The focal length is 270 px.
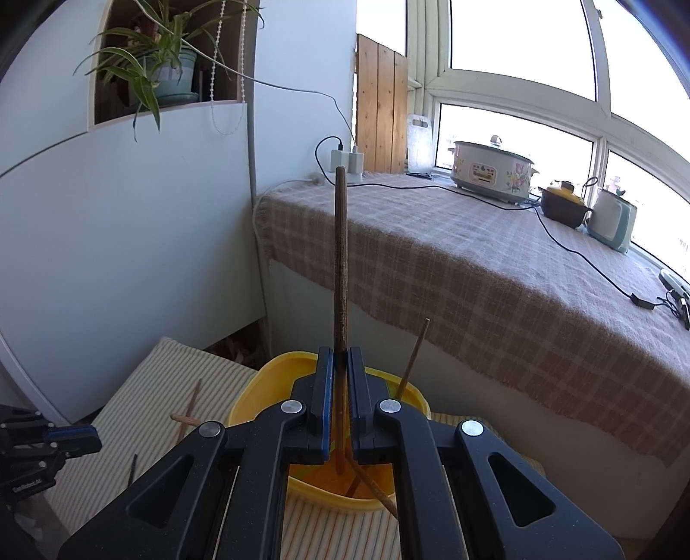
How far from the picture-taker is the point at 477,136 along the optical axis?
78.5 cm

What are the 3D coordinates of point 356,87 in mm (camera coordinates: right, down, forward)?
(45, -517, 549)

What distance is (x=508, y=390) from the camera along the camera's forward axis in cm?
27.3

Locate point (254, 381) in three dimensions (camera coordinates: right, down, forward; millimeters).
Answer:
(-68, 76, 194)

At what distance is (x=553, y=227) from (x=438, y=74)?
2.343 ft

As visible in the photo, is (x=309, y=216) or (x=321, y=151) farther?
(x=321, y=151)

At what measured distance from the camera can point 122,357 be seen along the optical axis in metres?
0.390

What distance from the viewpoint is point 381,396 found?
8.6 cm

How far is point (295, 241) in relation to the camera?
45.3 cm

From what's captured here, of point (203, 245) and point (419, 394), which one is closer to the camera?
point (419, 394)

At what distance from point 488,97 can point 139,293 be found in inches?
45.14

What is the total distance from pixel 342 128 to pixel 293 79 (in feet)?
0.634

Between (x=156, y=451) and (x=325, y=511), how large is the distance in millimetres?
220

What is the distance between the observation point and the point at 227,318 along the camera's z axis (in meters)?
0.578

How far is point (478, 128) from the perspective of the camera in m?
0.767

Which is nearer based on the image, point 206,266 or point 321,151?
point 206,266

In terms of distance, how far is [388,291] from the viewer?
0.352 m

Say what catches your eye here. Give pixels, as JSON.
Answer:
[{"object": "brown chopstick", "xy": [340, 257]}]
